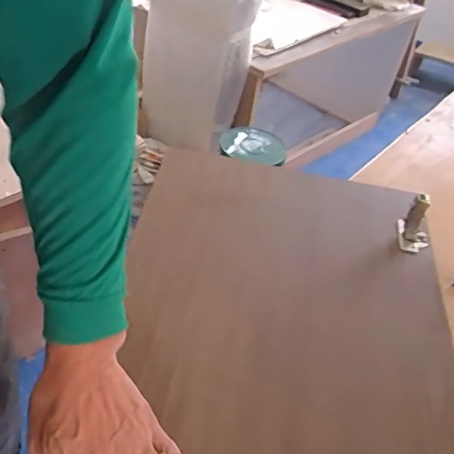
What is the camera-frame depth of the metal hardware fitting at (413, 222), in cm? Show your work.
Edges: (417, 194), (415, 253)
Actual size across the line of sight ≈ 7.9 cm
Apparent size = √((417 - 415)² + (253 - 194)²) = 59 px
Focal length ≈ 490 px
Distance from the camera = focal length · actual size / apparent size = 490 · 7.9 / 59 = 65.6 cm
